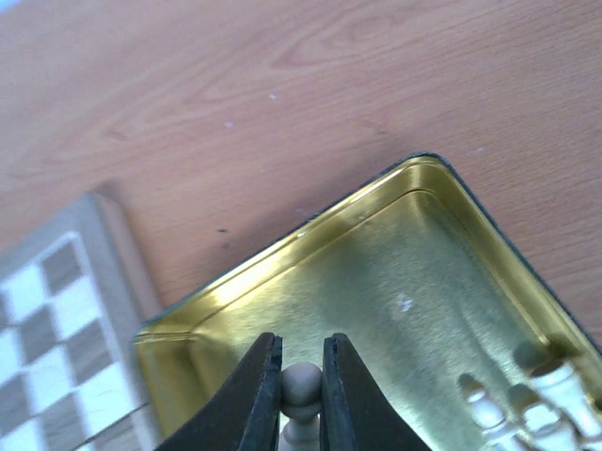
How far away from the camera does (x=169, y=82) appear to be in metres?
0.28

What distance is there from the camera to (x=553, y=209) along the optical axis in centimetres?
18.4

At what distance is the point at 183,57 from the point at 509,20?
223 millimetres

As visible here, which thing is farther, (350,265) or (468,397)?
(350,265)

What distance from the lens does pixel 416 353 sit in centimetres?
18.4

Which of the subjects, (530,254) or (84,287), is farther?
(84,287)

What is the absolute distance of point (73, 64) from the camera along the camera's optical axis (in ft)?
1.04

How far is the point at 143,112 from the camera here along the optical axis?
27.9 cm

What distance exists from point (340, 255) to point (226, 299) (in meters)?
0.07

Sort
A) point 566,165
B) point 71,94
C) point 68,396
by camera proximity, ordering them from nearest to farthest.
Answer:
point 566,165 < point 68,396 < point 71,94

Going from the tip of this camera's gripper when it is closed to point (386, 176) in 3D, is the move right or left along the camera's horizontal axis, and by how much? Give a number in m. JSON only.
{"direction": "right", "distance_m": 0.037}

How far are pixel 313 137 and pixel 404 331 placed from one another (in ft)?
0.42

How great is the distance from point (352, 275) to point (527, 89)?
0.466 ft

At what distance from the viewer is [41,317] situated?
22.9cm

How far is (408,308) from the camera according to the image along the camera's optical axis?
190mm

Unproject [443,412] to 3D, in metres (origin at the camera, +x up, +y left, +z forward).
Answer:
(-0.090, -0.068, 0.174)

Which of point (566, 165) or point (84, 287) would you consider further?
point (84, 287)

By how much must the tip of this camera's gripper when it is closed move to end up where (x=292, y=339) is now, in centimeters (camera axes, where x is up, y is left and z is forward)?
(-3.1, 0.6, 10.7)

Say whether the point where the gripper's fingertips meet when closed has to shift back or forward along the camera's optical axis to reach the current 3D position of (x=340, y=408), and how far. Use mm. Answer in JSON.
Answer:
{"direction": "back", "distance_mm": 37}

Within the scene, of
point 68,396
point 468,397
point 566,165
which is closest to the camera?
point 468,397

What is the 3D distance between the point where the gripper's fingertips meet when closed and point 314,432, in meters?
0.02

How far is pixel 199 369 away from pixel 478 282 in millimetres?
158

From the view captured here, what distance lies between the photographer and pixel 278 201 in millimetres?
229

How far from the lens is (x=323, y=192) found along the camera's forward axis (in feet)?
0.73

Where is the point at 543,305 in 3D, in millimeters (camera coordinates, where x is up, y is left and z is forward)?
(-36, -105, 158)

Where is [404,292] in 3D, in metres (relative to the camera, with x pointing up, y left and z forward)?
(-0.036, -0.055, 0.193)

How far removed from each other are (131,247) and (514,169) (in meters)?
0.23
